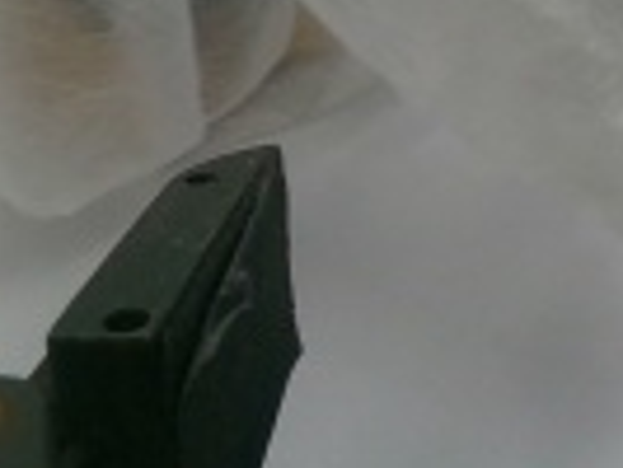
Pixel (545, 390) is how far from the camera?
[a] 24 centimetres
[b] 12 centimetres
a
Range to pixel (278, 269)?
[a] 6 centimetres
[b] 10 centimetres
b
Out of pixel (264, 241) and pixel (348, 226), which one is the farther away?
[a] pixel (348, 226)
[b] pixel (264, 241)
a
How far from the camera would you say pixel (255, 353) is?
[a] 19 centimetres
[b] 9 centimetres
b
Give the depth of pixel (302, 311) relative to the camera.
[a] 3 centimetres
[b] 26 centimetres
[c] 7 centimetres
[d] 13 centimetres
b
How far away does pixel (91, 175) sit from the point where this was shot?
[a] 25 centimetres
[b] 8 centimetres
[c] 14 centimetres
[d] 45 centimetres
a
